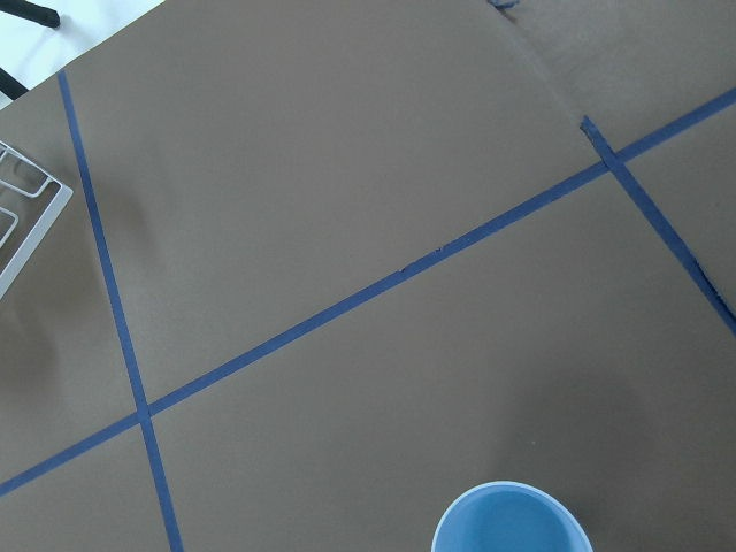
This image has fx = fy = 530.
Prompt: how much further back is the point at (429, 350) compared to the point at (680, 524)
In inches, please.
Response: How much farther the point at (429, 350) is than the point at (680, 524) from the camera: 2.8 in.

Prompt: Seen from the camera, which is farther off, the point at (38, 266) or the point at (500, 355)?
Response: Comparing how far the point at (38, 266) and the point at (500, 355) are from the camera, the farther is the point at (38, 266).

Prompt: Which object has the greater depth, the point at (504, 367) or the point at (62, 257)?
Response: For the point at (504, 367) versus the point at (62, 257), the deeper object is the point at (62, 257).

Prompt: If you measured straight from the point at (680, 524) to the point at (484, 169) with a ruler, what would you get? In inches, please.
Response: From the point at (680, 524) to the point at (484, 169) it is 10.2 in.

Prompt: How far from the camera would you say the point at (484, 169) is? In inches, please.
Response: The point at (484, 169) lies at roughly 15.7 in from the camera.

